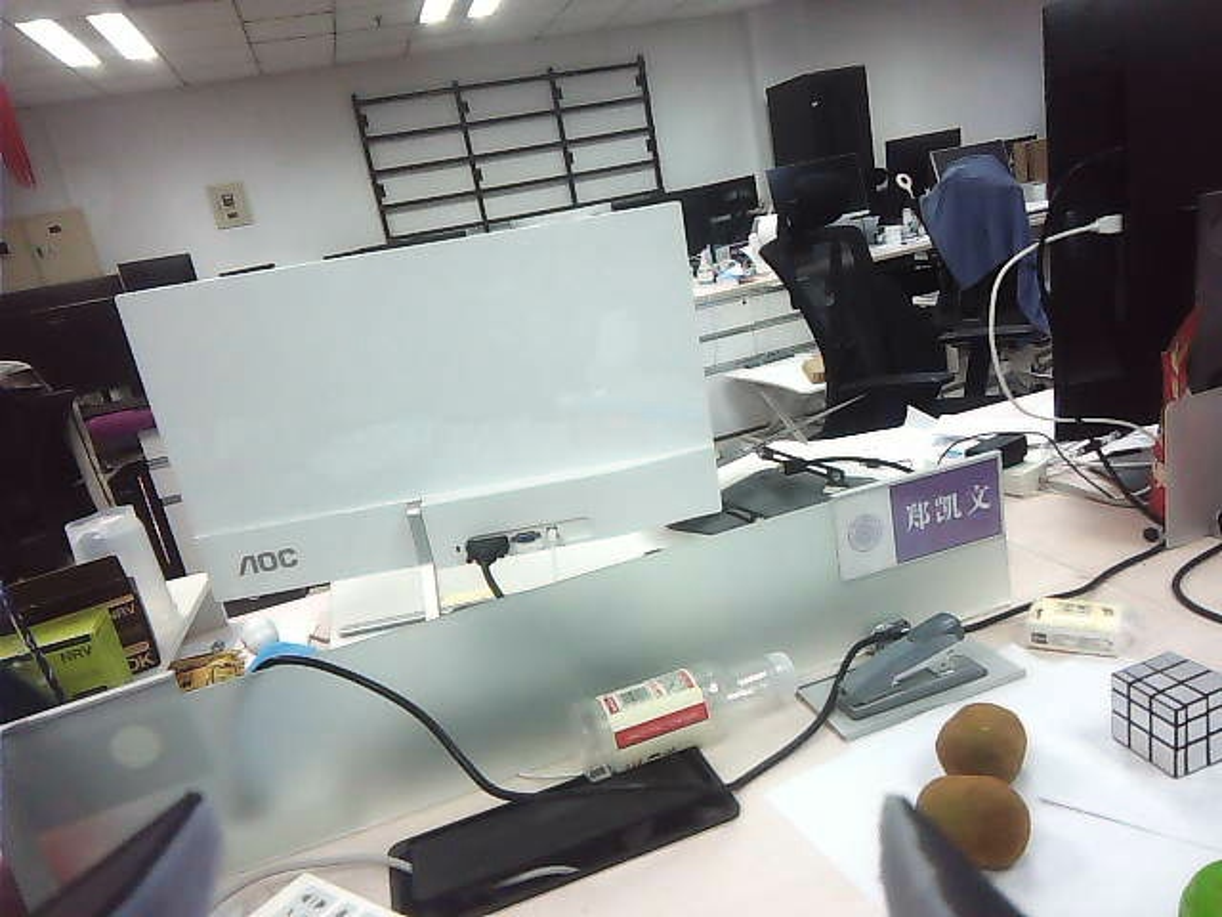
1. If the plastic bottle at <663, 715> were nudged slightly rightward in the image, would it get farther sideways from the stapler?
no
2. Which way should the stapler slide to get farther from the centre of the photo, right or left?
right
